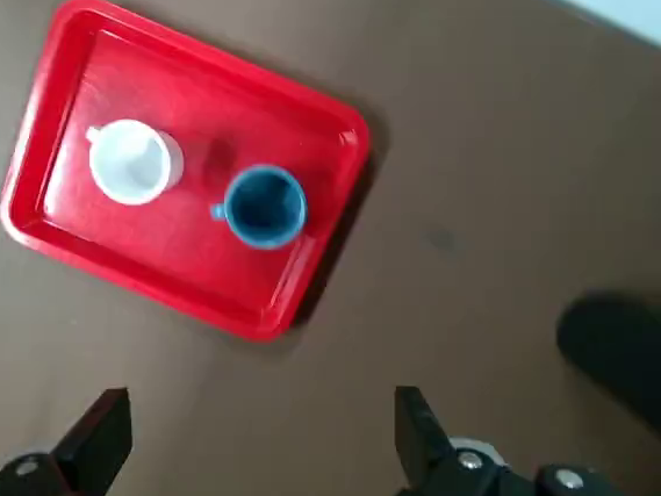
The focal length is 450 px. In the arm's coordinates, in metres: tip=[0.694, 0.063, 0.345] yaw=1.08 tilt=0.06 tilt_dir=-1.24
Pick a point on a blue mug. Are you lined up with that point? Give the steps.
Blue mug: at (264, 207)
Spot straight below the gripper: (296, 234)
Gap right in the picture: about -0.034 m
Gap up in the picture: about 0.030 m
Picture right, in the arm's axes = (cos(yaw), sin(yaw)) = (cos(1.08), sin(1.08)) = (0.471, 0.882)
Picture up, in the arm's axes = (-sin(yaw), cos(yaw)) = (-0.882, 0.471)
Move = gap right * picture right + gap up * picture up = -0.034 * (0.471, 0.882) + 0.030 * (-0.882, 0.471) = (-0.042, -0.016) m
Goal = tip + move = (0.694, 0.063) + (-0.042, -0.016) = (0.652, 0.047) m
Distance to move = sqrt((-0.042)^2 + (-0.016)^2) = 0.045 m
Lined up (within 0.02 m)? 0.045 >= 0.02, so no
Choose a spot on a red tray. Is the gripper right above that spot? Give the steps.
Red tray: at (112, 65)
Spot straight below the gripper: (296, 234)
Gap right in the picture: about -0.191 m
Gap up in the picture: about 0.178 m
Picture right, in the arm's axes = (cos(yaw), sin(yaw)) = (cos(1.08), sin(1.08)) = (0.471, 0.882)
Picture up, in the arm's axes = (-sin(yaw), cos(yaw)) = (-0.882, 0.471)
Move = gap right * picture right + gap up * picture up = -0.191 * (0.471, 0.882) + 0.178 * (-0.882, 0.471) = (-0.247, -0.085) m
Goal = tip + move = (0.694, 0.063) + (-0.247, -0.085) = (0.447, -0.022) m
Distance to move = sqrt((-0.247)^2 + (-0.085)^2) = 0.261 m
Lined up (within 0.02 m)? 0.261 >= 0.02, so no
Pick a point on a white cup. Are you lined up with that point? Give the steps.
White cup: at (135, 160)
Spot straight below the gripper: (296, 234)
Gap right in the picture: about -0.163 m
Gap up in the picture: about 0.080 m
Picture right, in the arm's axes = (cos(yaw), sin(yaw)) = (cos(1.08), sin(1.08)) = (0.471, 0.882)
Picture up, in the arm's axes = (-sin(yaw), cos(yaw)) = (-0.882, 0.471)
Move = gap right * picture right + gap up * picture up = -0.163 * (0.471, 0.882) + 0.080 * (-0.882, 0.471) = (-0.147, -0.106) m
Goal = tip + move = (0.694, 0.063) + (-0.147, -0.106) = (0.547, -0.043) m
Distance to move = sqrt((-0.147)^2 + (-0.106)^2) = 0.181 m
Lined up (within 0.02 m)? 0.181 >= 0.02, so no
